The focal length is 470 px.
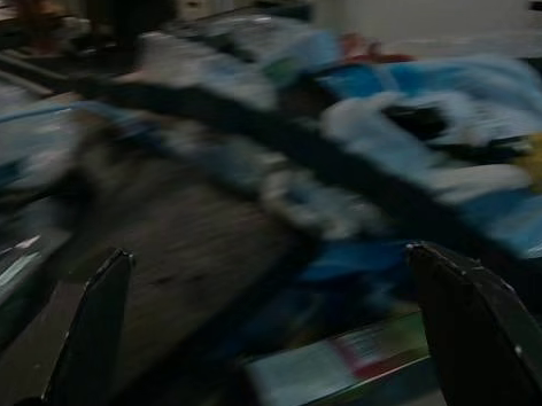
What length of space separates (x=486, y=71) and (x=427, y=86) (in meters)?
0.042

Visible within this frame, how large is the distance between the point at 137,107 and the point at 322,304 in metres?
0.182

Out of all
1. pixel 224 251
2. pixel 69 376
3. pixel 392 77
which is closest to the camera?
pixel 69 376

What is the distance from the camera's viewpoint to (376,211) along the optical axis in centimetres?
25.9

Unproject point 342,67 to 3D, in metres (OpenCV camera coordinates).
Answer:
(0.056, -0.107, 0.374)

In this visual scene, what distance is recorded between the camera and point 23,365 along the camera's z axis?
6.7 cm

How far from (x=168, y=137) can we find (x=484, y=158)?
19.8cm

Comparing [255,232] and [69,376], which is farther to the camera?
[255,232]

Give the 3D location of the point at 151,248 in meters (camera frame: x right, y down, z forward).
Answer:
(-0.060, 0.023, 0.234)

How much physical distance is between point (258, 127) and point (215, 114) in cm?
3.3

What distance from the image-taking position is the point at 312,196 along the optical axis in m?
0.259

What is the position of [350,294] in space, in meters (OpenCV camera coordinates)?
(0.043, 0.050, 0.262)

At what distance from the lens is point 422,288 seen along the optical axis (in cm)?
10.3

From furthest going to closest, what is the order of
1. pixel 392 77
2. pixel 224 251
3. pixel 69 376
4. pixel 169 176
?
pixel 392 77, pixel 169 176, pixel 224 251, pixel 69 376

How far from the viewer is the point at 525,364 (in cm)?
7.1

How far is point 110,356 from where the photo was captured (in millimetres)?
87

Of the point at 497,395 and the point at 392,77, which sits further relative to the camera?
the point at 392,77

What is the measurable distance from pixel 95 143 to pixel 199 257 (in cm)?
15.4

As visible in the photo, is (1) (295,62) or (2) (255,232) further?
(1) (295,62)

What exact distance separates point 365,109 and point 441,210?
8.6 cm

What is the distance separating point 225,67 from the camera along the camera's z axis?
1.161 feet

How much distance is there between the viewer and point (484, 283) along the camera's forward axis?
0.277 feet

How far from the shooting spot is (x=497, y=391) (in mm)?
76
